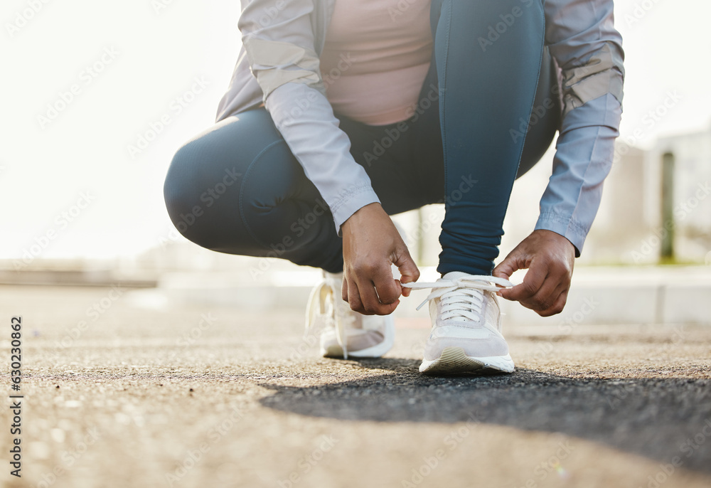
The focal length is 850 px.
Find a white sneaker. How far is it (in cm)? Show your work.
Position in the image: (465, 326)
Endpoints: (459, 272), (471, 372)
Span in pixels = sqrt((471 - 459)^2 + (372 - 272)^2) = 101 px
True span ≈ 10.5 cm
Distance from the camera = focal length * true span / span in pixels = 850 * 10.5 / 101 = 88.4 cm
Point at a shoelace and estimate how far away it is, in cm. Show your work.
Position in the image: (461, 294)
Endpoints: (404, 286), (512, 286)
Span in pixels = 512 - 404 = 108 px
True span ≈ 11.4 cm
Distance from the camera = focal length * true span / span in pixels = 850 * 11.4 / 108 = 89.7 cm
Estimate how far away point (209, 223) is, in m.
1.039
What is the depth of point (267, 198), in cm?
102.7
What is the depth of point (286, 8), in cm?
98.9
